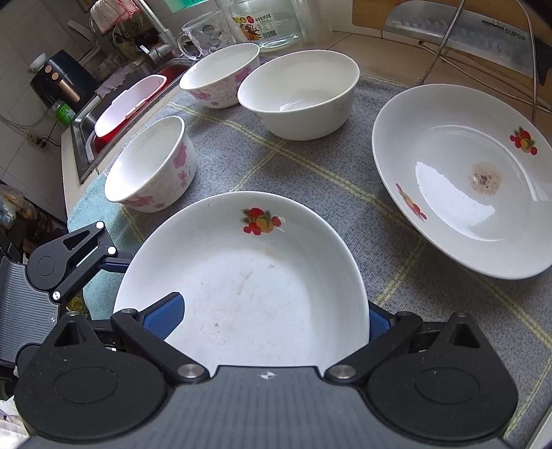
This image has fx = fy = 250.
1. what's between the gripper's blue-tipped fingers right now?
a white dish with a fruit design
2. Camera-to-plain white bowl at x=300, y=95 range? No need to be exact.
24 cm or so.
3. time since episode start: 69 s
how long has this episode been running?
69 s
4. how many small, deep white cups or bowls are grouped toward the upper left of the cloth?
three
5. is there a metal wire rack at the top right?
Yes, a metal wire rack is at the top right.
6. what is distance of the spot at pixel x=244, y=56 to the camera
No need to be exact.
27 cm, roughly.
